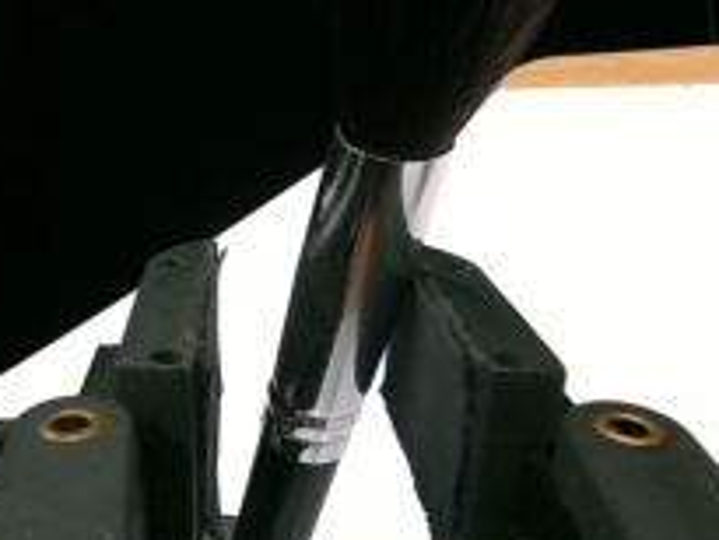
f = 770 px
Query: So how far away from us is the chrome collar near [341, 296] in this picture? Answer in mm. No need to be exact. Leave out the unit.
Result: 93
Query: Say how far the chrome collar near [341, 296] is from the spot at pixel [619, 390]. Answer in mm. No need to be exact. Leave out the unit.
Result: 197
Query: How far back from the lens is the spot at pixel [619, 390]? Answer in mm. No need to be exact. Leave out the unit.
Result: 267
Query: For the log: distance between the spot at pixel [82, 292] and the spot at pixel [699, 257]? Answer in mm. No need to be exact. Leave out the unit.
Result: 878
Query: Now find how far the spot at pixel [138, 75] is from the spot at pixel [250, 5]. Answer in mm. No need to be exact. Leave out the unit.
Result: 216
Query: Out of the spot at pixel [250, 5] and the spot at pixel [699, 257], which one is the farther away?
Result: spot at pixel [250, 5]
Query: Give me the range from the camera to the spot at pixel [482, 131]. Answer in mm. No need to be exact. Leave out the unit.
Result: 500
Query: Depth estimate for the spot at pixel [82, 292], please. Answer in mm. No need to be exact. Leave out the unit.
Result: 1025
